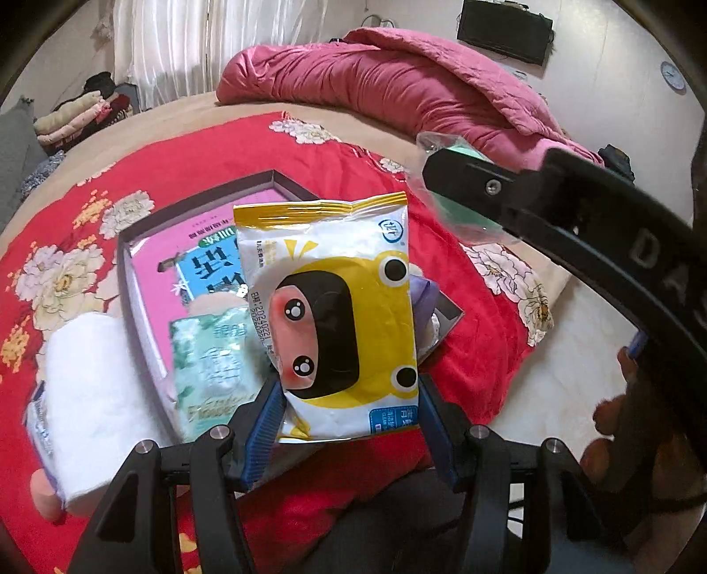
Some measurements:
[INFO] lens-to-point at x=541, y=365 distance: 76.7 centimetres
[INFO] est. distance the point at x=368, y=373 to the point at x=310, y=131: 58.7 centimetres
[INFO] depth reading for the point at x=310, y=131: 50.6 centimetres
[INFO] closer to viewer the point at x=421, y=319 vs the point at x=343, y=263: The point at x=343, y=263
